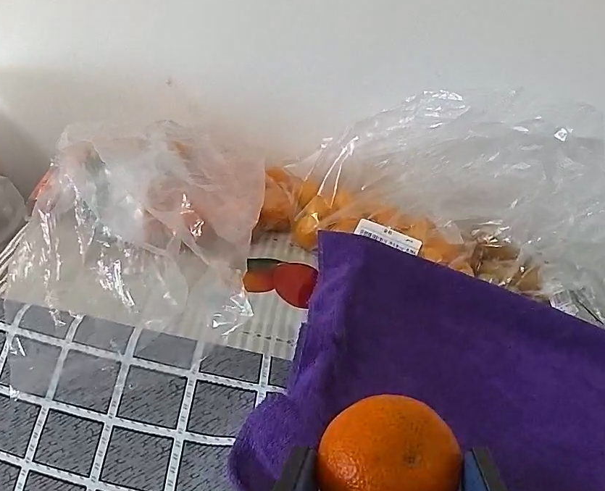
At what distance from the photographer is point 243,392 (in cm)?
25.2

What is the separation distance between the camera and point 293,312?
0.327 meters

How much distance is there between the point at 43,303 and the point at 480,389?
310 millimetres

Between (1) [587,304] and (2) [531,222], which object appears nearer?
(1) [587,304]

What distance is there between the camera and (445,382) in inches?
11.23

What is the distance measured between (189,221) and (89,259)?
0.074 m

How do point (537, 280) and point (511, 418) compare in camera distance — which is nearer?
point (511, 418)

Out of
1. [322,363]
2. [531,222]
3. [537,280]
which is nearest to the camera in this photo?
[322,363]

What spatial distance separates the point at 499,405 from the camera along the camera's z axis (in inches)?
10.85

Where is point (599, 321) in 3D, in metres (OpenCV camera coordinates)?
(0.280, 0.062, 0.350)

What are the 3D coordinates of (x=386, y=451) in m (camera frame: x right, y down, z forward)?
(0.020, 0.050, 0.099)

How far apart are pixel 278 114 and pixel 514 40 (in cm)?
23.9

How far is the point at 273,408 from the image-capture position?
0.201 metres

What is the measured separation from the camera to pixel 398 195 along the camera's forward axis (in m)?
0.396

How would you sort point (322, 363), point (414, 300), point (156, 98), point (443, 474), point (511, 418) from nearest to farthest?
point (443, 474) < point (322, 363) < point (511, 418) < point (414, 300) < point (156, 98)

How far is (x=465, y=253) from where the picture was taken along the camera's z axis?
1.283 ft

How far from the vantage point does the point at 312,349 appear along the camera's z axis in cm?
24.8

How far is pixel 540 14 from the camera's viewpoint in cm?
34.5

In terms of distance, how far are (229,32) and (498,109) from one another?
0.257 m

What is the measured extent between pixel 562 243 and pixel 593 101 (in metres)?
0.160

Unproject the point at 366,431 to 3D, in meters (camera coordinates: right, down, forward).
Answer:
(0.015, 0.047, 0.104)

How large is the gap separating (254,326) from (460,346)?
15.6cm

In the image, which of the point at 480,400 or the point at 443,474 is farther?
the point at 480,400
